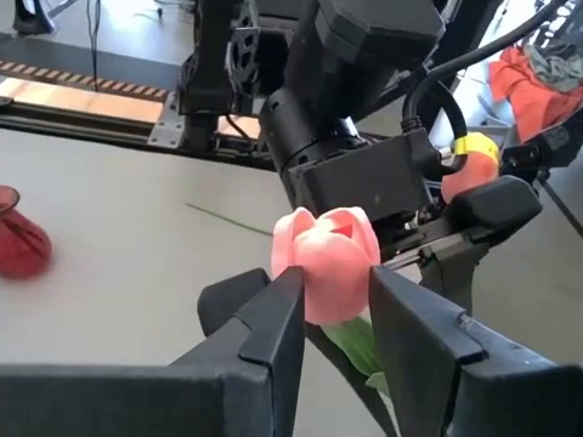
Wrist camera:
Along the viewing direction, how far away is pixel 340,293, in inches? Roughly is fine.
Around 4 inches
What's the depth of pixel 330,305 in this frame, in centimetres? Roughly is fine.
Around 11 centimetres
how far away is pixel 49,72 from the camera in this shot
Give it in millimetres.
Around 2412 millimetres
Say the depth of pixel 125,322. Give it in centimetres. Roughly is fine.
Around 44 centimetres
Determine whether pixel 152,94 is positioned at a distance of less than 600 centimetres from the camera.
Yes
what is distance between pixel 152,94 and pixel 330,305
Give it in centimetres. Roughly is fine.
Around 263 centimetres
